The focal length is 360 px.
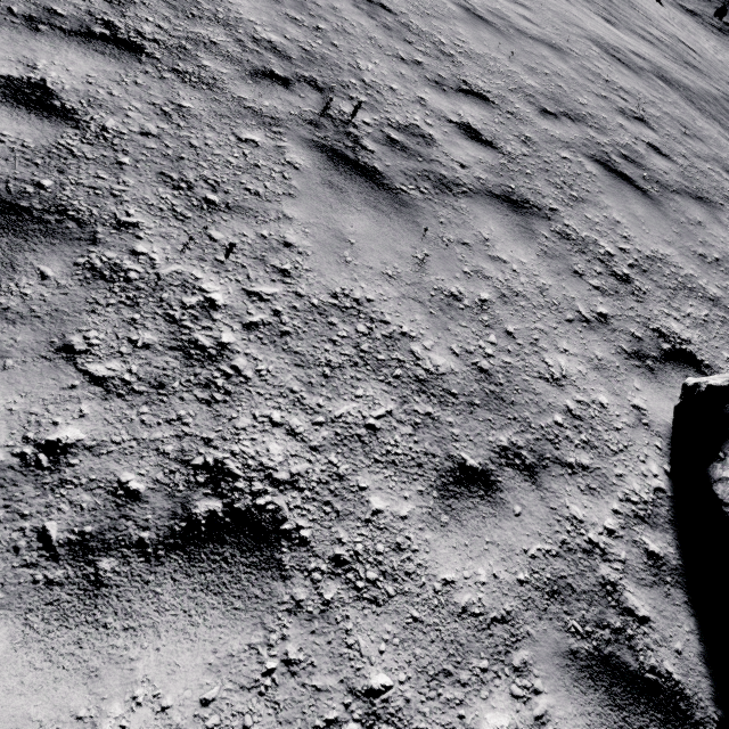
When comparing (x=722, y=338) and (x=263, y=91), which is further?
(x=722, y=338)

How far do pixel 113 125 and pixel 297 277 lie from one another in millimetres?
1797

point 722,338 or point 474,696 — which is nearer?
point 474,696

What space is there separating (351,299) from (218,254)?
3.07 feet

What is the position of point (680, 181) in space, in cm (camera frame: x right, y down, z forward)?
(496, -287, 572)

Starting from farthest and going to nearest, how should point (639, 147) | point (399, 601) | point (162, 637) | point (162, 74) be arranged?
point (639, 147) → point (162, 74) → point (399, 601) → point (162, 637)

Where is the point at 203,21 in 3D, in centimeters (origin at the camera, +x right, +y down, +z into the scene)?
(-164, -350, 371)

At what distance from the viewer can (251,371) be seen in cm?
211

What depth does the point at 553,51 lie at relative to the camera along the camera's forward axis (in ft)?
22.6

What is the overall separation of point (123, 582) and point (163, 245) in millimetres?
1877

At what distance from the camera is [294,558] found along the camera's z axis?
67.3 inches

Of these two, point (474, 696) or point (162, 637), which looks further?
point (474, 696)

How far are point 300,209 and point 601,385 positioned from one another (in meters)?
2.80

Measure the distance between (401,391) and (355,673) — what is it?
1432 millimetres

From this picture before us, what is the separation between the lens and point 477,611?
6.04 ft

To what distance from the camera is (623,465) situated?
2.61m

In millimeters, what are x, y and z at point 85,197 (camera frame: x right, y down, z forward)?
(-1770, -1060, 2316)

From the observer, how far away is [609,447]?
2656mm

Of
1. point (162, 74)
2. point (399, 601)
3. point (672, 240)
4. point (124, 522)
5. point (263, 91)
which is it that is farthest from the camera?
point (672, 240)

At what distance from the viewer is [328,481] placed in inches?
76.2

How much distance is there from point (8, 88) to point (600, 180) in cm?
608

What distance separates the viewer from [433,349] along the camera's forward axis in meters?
2.62

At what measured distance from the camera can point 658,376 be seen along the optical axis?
127 inches
